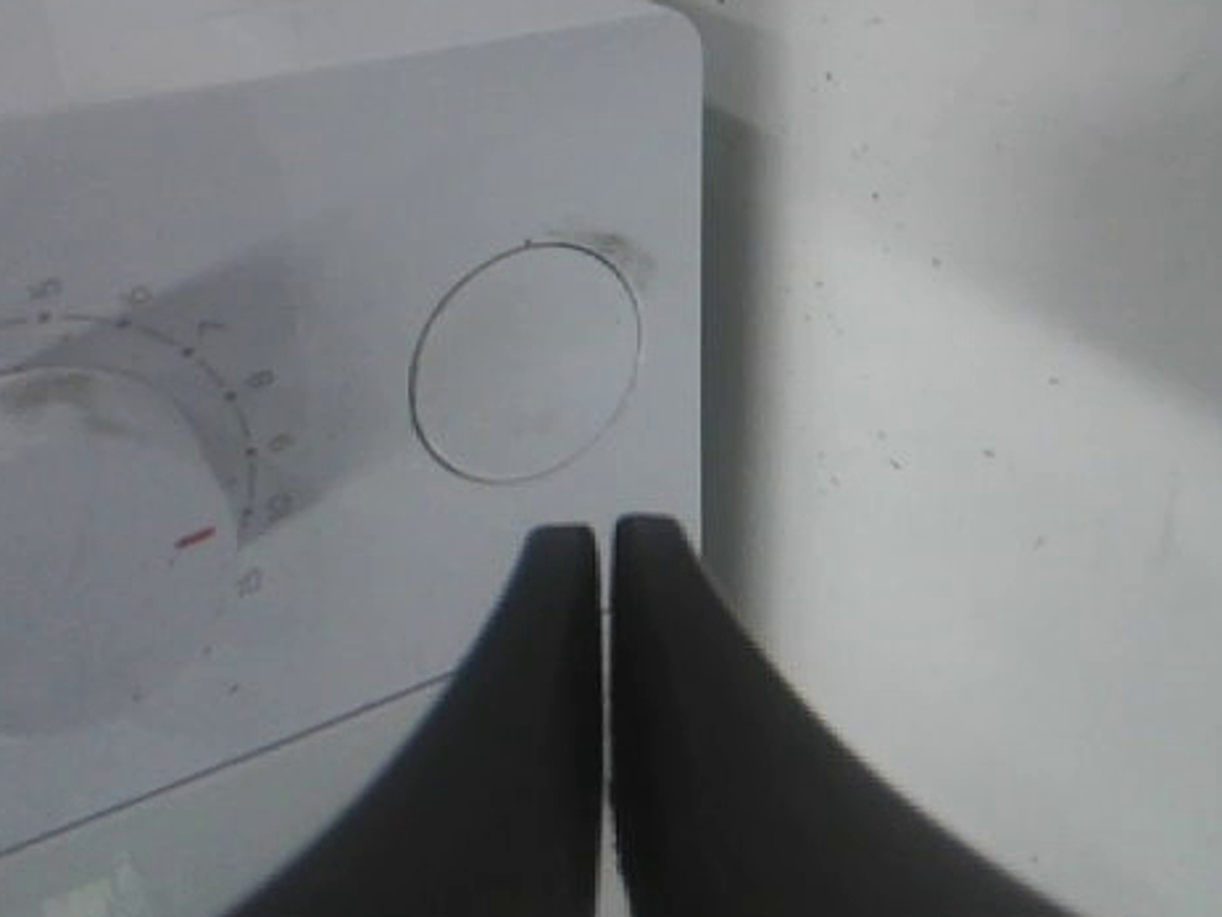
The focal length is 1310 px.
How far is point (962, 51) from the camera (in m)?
0.156
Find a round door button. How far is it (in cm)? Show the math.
Pixel: (528, 364)
Opposite edges: (446, 454), (609, 275)
Apparent span = sqrt((609 - 446)^2 + (454 - 275)^2) = 242 px
Physical span: about 3.2 cm
Distance from the camera = focal length * physical span / apparent span = 1310 * 3.2 / 242 = 17.3 cm
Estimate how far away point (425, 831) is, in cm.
7.0
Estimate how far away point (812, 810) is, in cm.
7.4
